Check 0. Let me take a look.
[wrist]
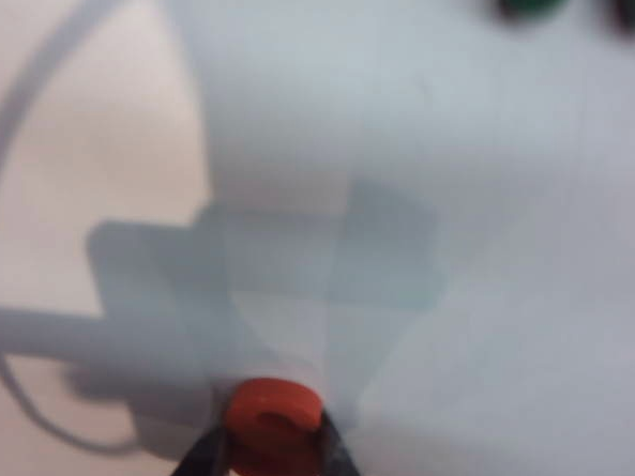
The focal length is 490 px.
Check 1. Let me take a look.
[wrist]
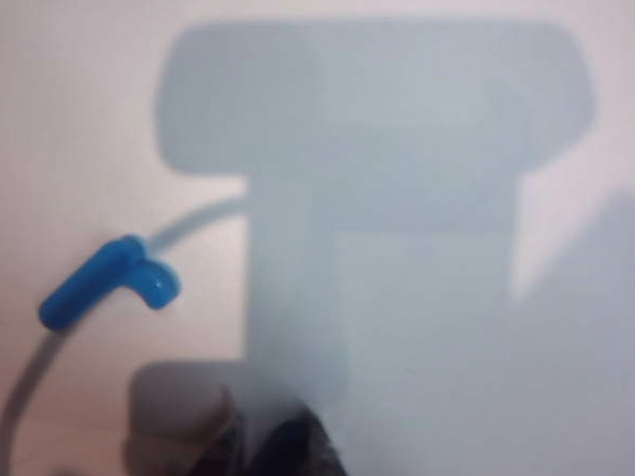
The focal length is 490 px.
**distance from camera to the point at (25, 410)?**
about 100 millimeters

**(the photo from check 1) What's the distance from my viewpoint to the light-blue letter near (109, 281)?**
about 93 millimeters

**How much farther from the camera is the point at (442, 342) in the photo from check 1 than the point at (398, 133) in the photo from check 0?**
33 millimeters

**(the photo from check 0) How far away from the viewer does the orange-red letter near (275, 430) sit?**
about 93 millimeters

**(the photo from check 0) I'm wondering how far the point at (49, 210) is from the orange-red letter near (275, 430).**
about 56 millimeters

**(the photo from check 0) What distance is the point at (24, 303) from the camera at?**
about 88 millimeters

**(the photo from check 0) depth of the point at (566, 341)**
about 80 millimeters

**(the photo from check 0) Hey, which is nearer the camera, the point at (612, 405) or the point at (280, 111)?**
the point at (280, 111)

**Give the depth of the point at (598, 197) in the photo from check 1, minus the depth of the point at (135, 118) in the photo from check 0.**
26 millimeters

